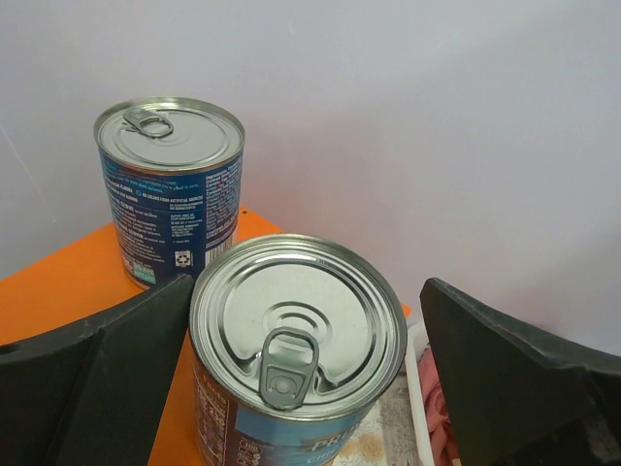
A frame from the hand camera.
Relative to the camera, the can at (298, 332) sits at a depth of 5 in.
